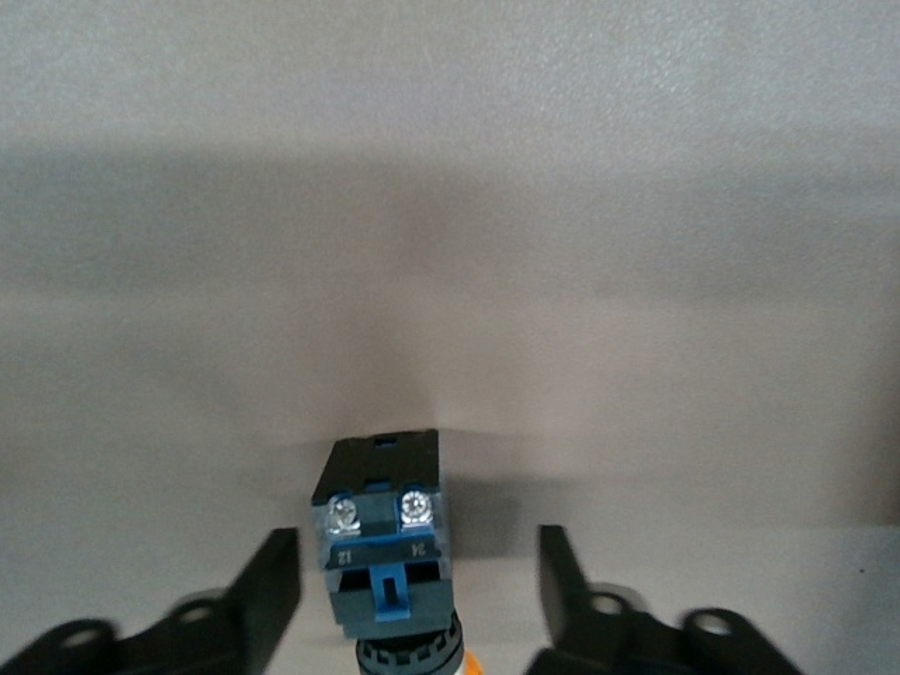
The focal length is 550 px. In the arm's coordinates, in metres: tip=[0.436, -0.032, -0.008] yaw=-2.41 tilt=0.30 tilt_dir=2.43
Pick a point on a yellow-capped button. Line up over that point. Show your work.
Yellow-capped button: at (383, 522)
Spot straight below the gripper: (420, 549)
Error right in the image ≈ -0.006 m
Error up in the image ≈ 0.035 m
Image right, in the arm's axes = (cos(yaw), sin(yaw)) = (cos(-2.41), sin(-2.41)) = (-0.744, -0.668)
Image up, in the arm's axes = (-sin(yaw), cos(yaw)) = (0.668, -0.744)
Move = error right × image right + error up × image up = -0.006 × (-0.744, -0.668) + 0.035 × (0.668, -0.744) = (0.028, -0.022) m
New position = tip + move = (0.436, -0.032) + (0.028, -0.022) = (0.464, -0.054) m
Length of the move = √(0.028² + (-0.022)²) = 0.036 m
Lined up already (within 0.02 m)? 0.036 ≥ 0.02, so no
